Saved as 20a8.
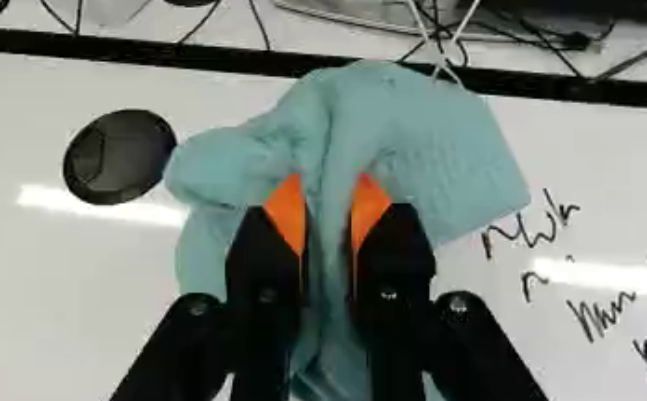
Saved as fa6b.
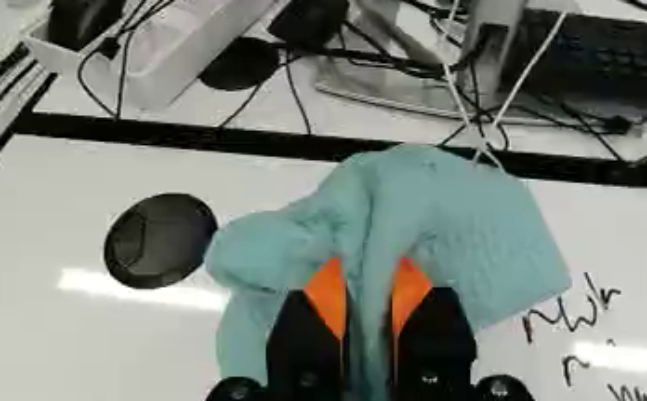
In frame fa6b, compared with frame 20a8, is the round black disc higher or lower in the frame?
lower
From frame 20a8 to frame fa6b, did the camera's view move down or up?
up
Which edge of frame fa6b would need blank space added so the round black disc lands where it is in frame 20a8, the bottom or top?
bottom
